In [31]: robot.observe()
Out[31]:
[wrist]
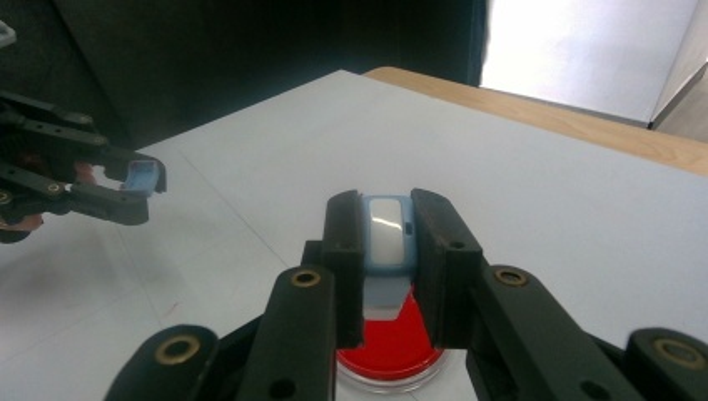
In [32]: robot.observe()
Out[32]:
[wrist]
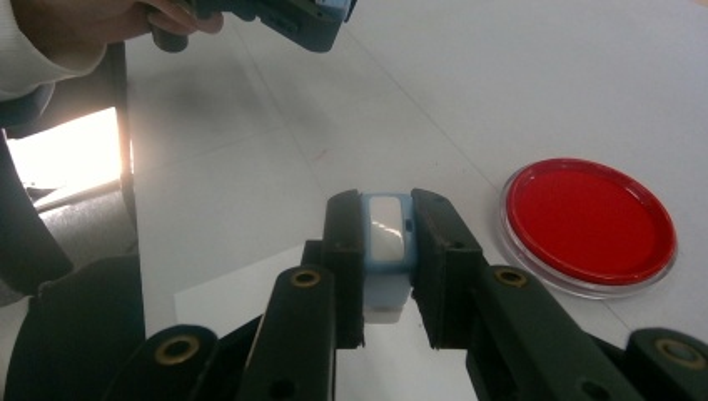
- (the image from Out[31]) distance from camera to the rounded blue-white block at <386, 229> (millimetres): 79
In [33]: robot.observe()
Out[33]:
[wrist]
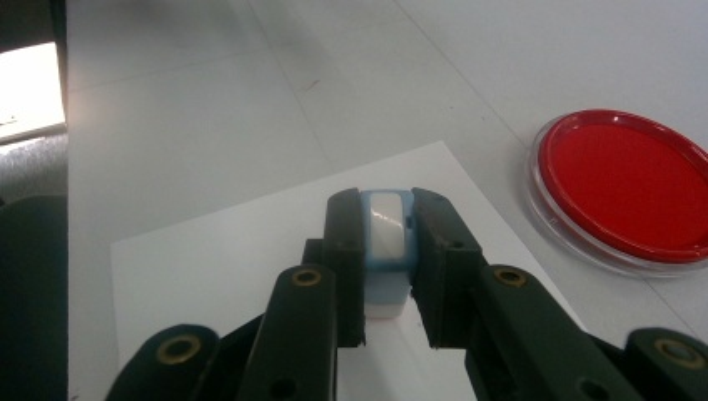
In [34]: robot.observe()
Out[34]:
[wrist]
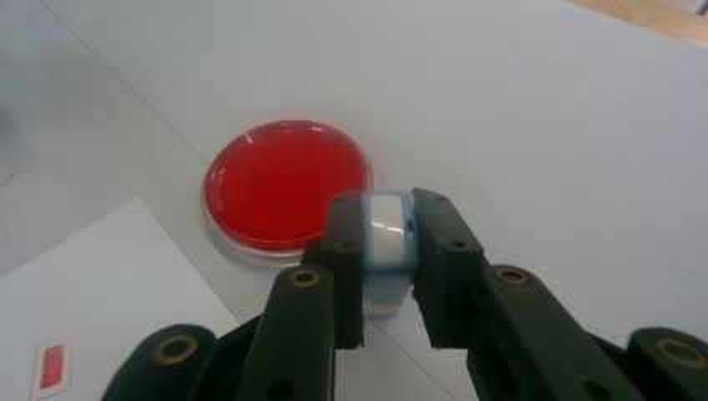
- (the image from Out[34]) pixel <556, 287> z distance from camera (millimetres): 151
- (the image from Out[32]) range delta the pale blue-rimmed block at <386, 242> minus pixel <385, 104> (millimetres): -189
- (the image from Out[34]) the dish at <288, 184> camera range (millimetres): 170
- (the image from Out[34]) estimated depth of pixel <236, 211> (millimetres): 161
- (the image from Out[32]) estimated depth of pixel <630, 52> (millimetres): 289
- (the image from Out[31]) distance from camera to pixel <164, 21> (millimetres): 983
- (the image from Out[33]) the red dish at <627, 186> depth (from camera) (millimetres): 148
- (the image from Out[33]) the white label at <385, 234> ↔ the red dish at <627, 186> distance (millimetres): 127
